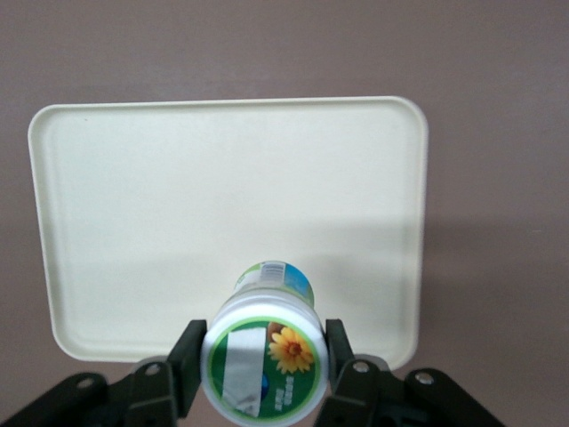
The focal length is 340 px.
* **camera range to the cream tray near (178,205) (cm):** 34.6
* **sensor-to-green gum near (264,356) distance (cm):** 13.8
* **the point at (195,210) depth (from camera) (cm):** 34.5
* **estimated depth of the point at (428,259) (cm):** 33.9
